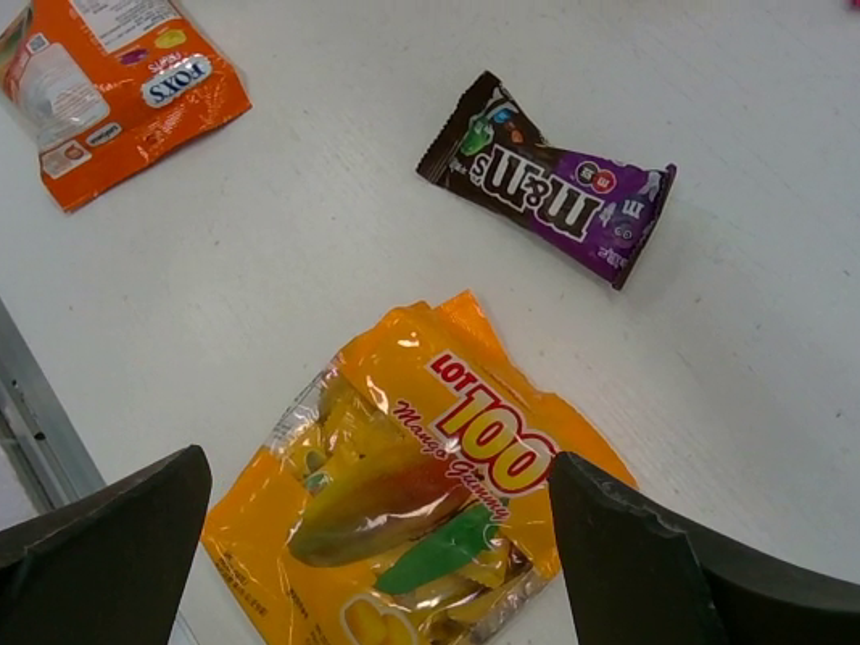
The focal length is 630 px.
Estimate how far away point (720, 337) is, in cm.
30.6
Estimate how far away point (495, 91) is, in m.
0.33
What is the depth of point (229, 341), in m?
0.36
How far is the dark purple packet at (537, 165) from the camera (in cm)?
33.4
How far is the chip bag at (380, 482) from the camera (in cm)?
27.9
